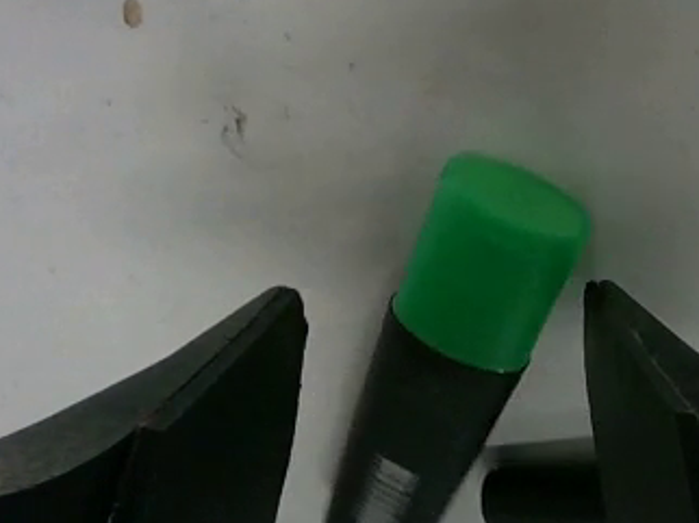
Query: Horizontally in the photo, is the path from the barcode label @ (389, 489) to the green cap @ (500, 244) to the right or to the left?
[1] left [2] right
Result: 2
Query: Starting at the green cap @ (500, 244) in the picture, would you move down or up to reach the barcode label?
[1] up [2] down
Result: 2
